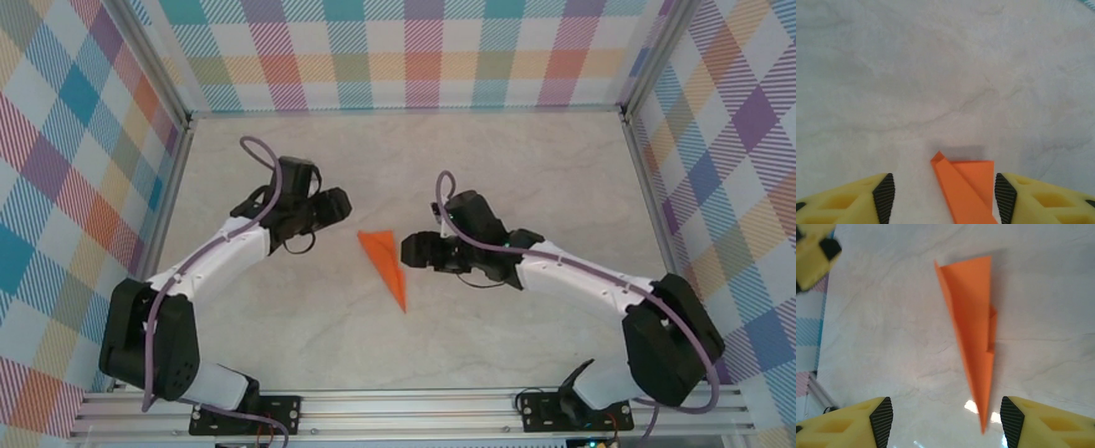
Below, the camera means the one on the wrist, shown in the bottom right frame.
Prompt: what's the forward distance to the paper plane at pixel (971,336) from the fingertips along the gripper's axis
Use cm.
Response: roughly 11.6 centimeters

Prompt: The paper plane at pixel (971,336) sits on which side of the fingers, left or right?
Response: right

